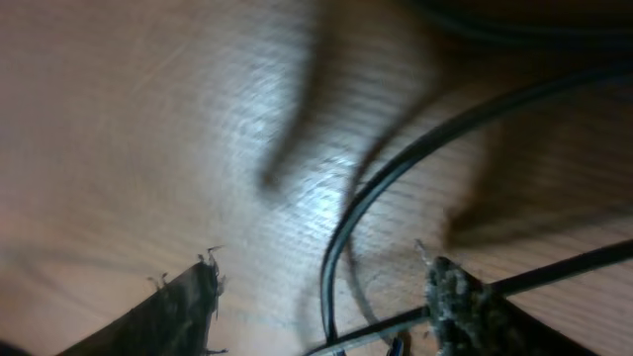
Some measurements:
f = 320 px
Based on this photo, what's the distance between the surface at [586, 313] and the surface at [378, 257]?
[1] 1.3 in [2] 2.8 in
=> 2
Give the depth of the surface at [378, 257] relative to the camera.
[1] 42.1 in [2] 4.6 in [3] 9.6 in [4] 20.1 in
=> 2
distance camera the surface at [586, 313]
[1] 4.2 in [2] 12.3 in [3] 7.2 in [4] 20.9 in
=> 1
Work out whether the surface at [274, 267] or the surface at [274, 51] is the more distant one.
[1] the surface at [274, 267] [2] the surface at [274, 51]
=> 1
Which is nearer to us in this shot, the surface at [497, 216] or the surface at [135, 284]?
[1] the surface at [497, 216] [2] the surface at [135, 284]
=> 1
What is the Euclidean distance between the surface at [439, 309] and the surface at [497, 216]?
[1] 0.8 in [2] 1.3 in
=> 2
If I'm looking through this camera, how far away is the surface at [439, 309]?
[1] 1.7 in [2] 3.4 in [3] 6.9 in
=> 2
